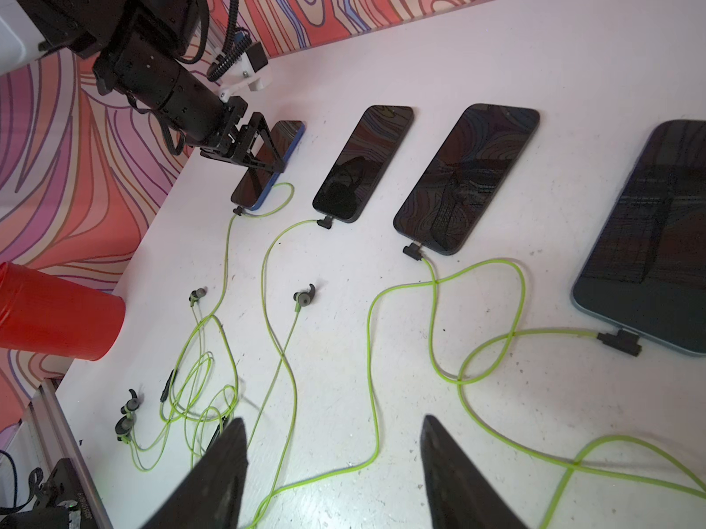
distance from camera to the surface at column 360, row 482 ... 23.4 centimeters
the surface at column 542, row 389 camera range ... 21.0 centimeters
the surface at column 175, row 233 depth beyond the surface at column 219, row 460 ... 43.7 centimeters
depth excess of the surface at column 248, row 357 over the surface at column 459, row 330 ... 8.2 centimeters
the surface at column 158, row 41 depth from viewpoint ... 30.1 centimeters
